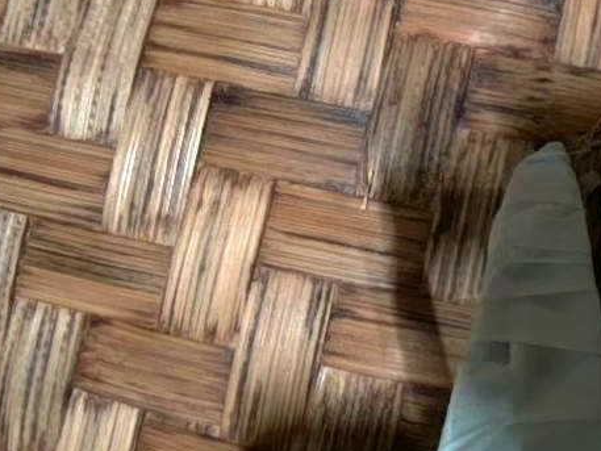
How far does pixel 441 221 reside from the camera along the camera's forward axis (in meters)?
0.130

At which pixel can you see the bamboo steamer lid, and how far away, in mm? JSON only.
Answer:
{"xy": [197, 105], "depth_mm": 140}

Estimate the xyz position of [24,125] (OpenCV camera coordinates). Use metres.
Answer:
(-0.042, -0.016, 0.147)

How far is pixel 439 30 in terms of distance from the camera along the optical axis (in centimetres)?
13.0

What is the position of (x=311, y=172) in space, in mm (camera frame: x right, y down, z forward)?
(2, -8, 135)

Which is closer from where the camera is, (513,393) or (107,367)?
(513,393)

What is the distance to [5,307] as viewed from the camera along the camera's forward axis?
150 mm

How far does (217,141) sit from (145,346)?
3.5cm

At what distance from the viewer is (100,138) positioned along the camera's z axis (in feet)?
0.474

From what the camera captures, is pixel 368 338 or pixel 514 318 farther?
pixel 368 338

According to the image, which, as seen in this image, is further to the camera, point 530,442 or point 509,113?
point 509,113

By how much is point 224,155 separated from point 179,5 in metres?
0.025

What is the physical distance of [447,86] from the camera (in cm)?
13.0

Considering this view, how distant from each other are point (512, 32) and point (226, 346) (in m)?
0.067

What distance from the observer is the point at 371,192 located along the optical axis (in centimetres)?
13.3

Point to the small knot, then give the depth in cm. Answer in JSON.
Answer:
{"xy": [596, 141], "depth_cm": 12.3}

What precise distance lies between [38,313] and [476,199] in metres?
0.072

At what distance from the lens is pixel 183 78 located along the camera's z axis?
0.460ft

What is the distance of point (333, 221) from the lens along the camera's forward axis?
5.29 inches
